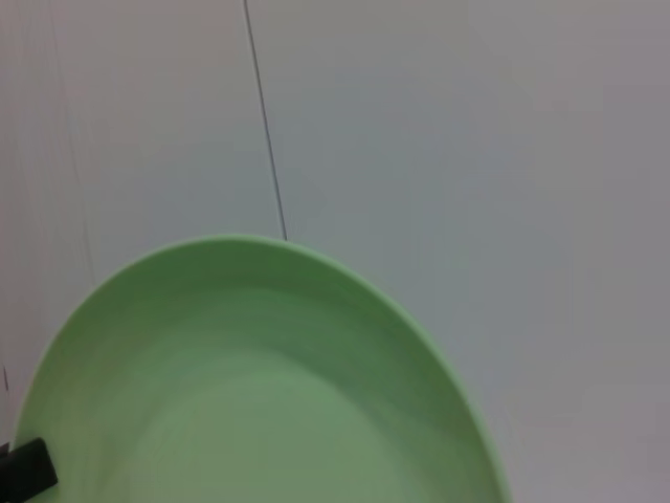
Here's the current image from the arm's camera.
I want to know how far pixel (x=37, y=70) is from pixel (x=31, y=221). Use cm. 17.7 cm.
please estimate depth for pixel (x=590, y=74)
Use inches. 15.2 in.
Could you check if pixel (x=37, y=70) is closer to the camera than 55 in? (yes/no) Yes.
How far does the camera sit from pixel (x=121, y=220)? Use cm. 67.7 cm.
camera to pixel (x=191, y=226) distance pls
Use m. 0.620 m.
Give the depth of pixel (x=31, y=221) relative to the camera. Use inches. 30.4 in.
